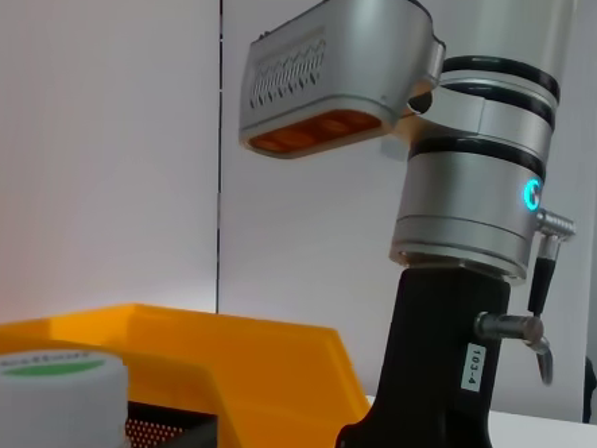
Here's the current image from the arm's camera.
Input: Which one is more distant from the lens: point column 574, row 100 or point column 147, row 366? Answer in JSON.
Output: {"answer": "point column 574, row 100"}
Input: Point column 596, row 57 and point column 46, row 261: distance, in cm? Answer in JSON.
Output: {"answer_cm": 54.9}
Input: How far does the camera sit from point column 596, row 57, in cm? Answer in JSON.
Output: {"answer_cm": 81.0}
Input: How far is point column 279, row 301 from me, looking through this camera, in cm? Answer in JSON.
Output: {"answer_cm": 91.3}
